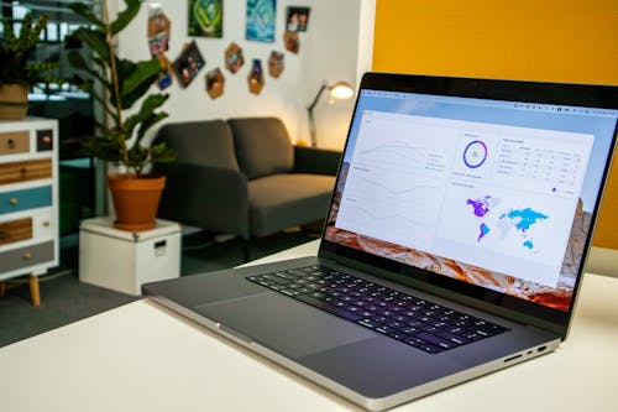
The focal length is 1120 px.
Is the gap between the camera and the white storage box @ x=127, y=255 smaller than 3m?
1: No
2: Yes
1
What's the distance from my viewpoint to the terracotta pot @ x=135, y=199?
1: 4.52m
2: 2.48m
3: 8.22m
1
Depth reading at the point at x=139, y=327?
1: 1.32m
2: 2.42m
2
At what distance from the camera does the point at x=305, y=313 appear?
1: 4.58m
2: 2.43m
2
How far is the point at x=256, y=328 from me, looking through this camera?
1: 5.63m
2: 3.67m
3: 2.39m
3
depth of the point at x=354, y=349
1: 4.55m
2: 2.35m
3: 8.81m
2
